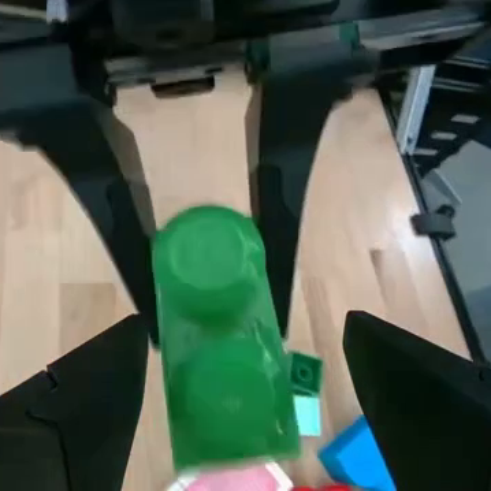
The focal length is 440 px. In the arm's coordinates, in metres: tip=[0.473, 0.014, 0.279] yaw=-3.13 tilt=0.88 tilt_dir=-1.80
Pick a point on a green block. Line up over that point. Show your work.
Green block: at (224, 359)
Spot straight below the gripper: (244, 326)
Error right in the image ≈ -0.009 m
Error up in the image ≈ -0.011 m
Image right, in the arm's axes = (cos(yaw), sin(yaw)) = (cos(-3.13), sin(-3.13)) = (-1.000, -0.012)
Image up, in the arm's axes = (-sin(yaw), cos(yaw)) = (0.012, -1.000)
Move = error right × image right + error up × image up = -0.009 × (-1.000, -0.012) + (-0.011) × (0.012, -1.000) = (0.009, 0.011) m
Goal = tip + move = (0.473, 0.014) + (0.009, 0.011) = (0.482, 0.025) m
Distance to move = √(0.009² + 0.011²) = 0.014 m
Lined up before moving (within 0.02 m)? 0.014 < 0.02, so yes
